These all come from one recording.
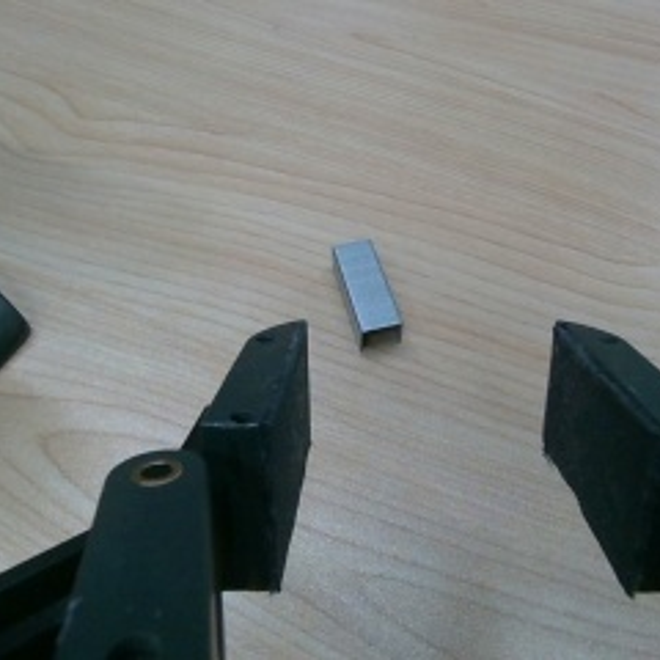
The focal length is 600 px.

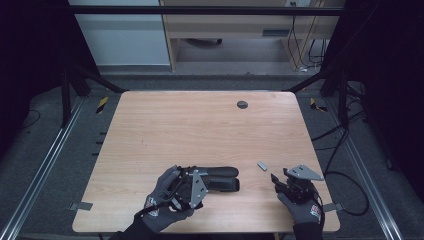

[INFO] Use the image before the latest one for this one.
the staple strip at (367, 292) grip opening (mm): 13
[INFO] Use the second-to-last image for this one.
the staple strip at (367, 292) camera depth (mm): 176
